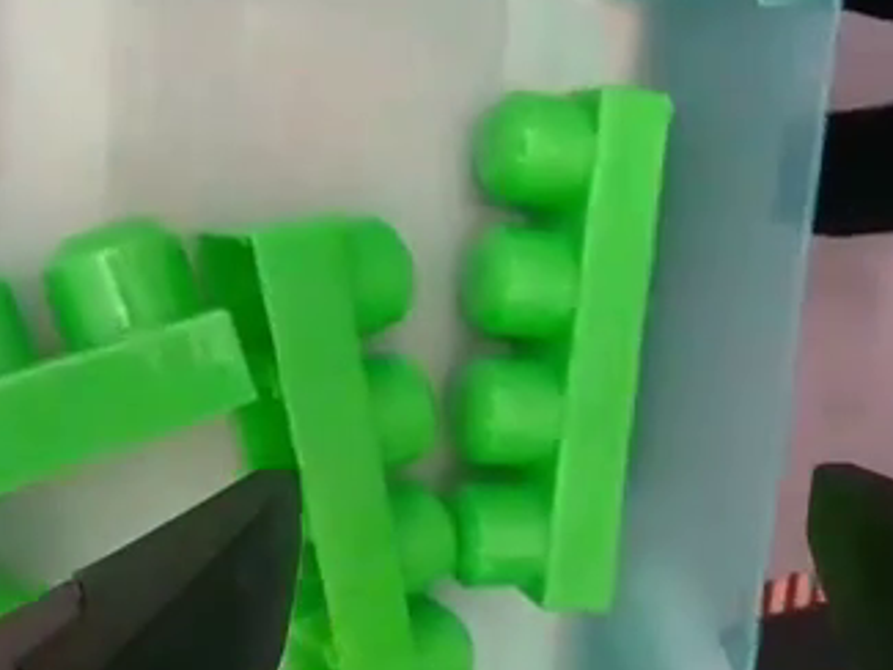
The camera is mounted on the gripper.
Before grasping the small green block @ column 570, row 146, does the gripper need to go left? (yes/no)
no
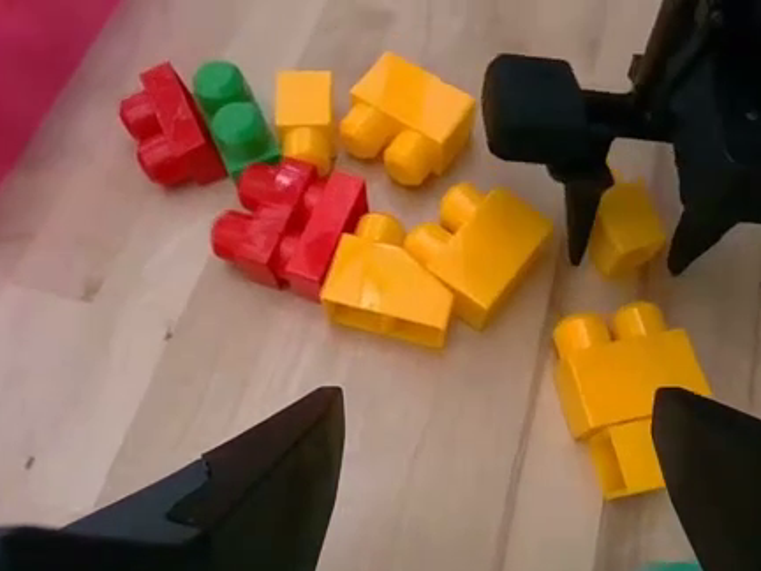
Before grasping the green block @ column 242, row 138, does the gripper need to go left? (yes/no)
yes
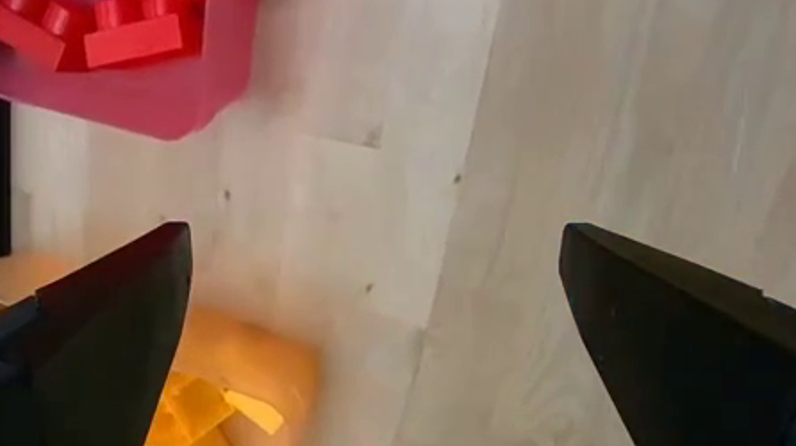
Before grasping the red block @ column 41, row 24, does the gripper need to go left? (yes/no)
yes
